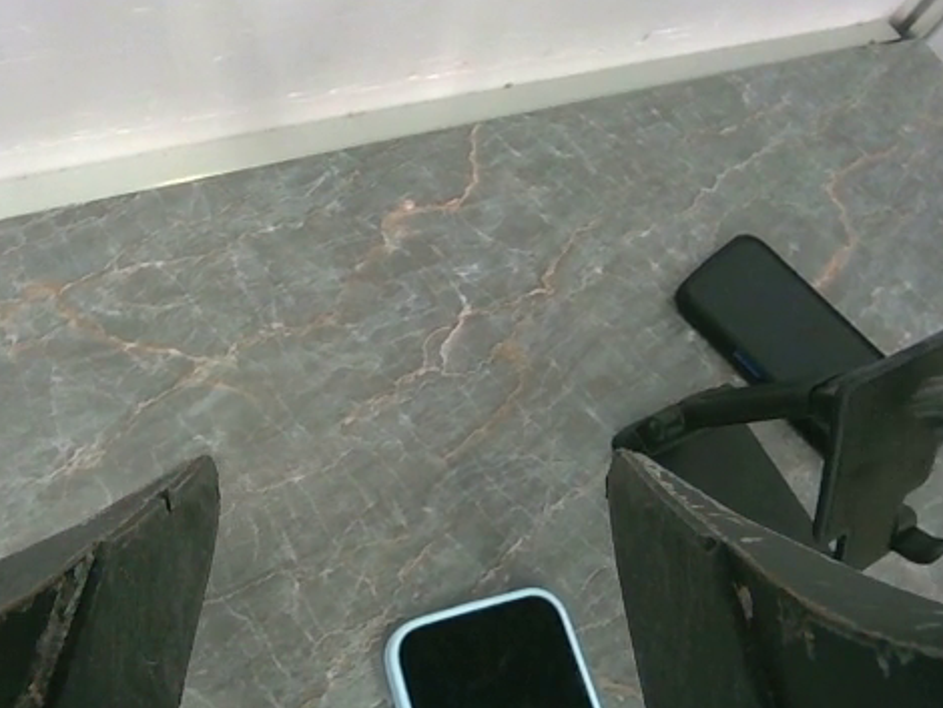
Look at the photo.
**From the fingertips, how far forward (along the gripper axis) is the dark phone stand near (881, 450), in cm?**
about 7.4 cm

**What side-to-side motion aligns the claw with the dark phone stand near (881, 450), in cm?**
16.3 cm right

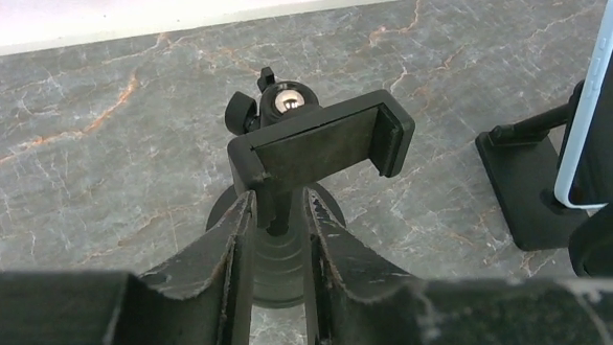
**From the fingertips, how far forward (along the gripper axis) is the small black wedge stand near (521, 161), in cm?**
about 14.8 cm

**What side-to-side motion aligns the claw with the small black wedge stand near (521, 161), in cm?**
22.0 cm right

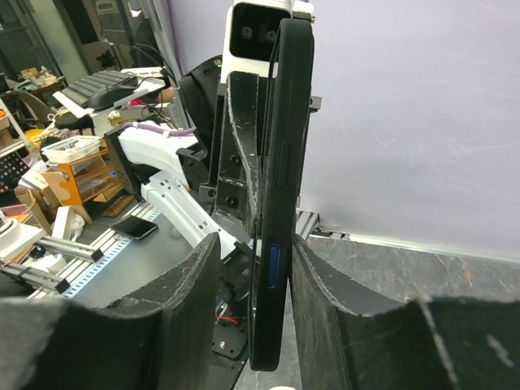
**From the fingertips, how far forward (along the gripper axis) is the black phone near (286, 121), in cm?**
about 1.4 cm

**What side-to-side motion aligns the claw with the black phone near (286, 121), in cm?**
1.2 cm right

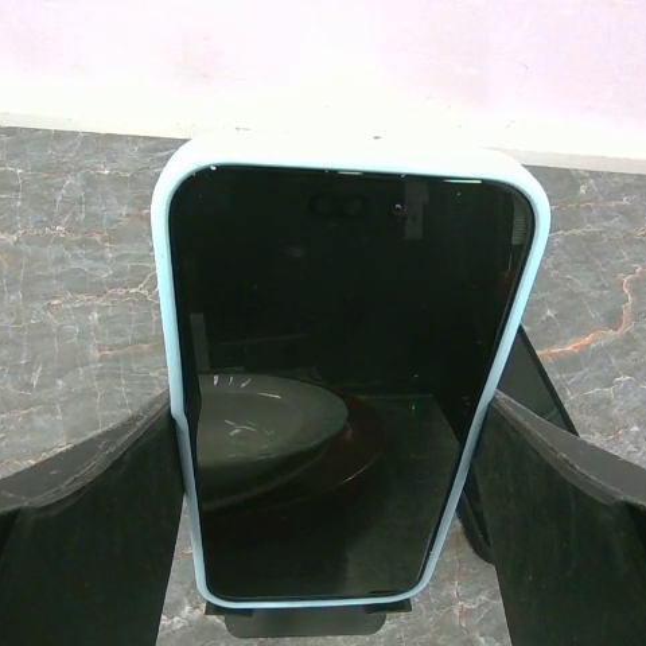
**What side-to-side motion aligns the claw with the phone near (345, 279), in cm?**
0.3 cm right

